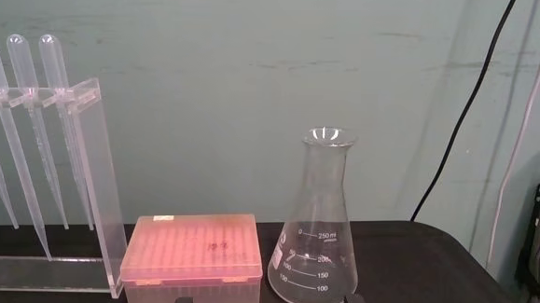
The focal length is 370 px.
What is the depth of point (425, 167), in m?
0.772
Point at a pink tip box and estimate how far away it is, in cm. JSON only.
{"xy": [192, 261], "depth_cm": 31.2}
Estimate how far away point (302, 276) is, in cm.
32.3
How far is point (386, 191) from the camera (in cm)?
79.6
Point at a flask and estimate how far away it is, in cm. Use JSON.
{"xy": [316, 235], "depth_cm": 31.2}
